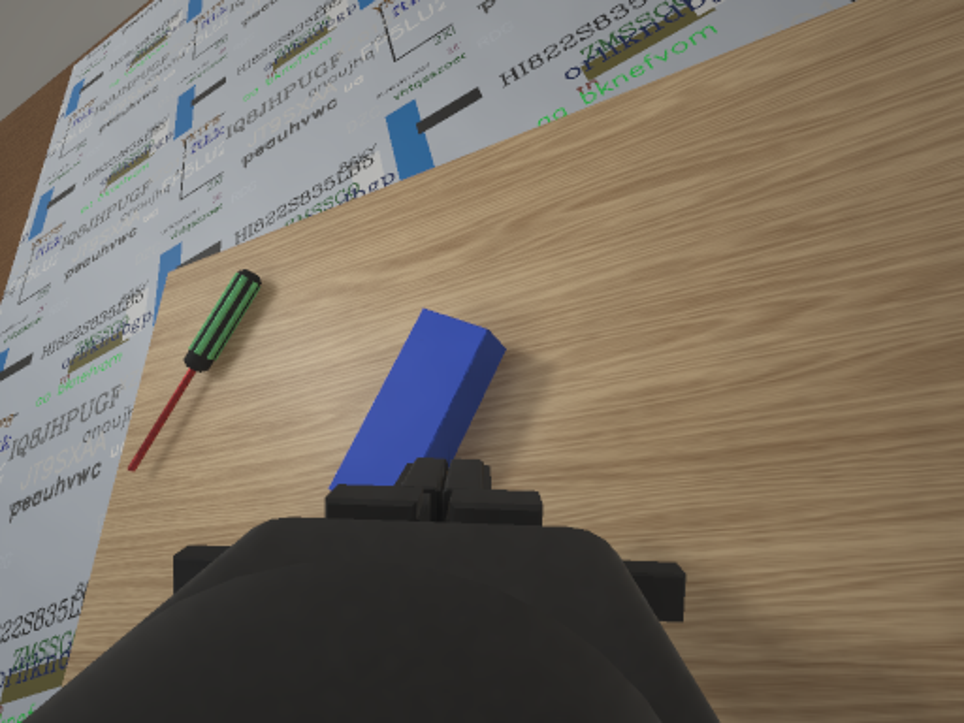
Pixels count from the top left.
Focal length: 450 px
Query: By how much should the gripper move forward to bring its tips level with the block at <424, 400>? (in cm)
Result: Roughly 4.3 cm ahead of the tips.
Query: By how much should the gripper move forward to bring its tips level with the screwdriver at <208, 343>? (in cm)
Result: Roughly 13.1 cm ahead of the tips.
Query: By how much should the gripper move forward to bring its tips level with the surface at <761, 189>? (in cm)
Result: Roughly 4.8 cm ahead of the tips.
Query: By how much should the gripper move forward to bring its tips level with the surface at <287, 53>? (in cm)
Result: Roughly 27.0 cm ahead of the tips.
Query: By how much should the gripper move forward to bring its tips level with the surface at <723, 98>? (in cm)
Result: Roughly 7.4 cm ahead of the tips.
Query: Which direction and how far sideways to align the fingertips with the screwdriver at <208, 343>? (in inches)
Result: Roughly 6.2 in left.
